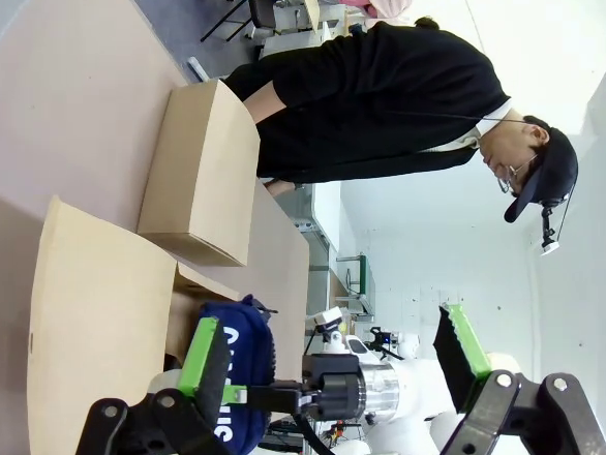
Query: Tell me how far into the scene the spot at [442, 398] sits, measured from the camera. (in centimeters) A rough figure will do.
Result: 49 cm
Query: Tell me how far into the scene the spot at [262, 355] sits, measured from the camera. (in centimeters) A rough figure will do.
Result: 45 cm
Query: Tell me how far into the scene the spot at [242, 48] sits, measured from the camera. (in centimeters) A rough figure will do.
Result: 258 cm
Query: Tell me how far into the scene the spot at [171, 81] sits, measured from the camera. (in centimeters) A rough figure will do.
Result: 54 cm
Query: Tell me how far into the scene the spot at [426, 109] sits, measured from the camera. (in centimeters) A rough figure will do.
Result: 73 cm
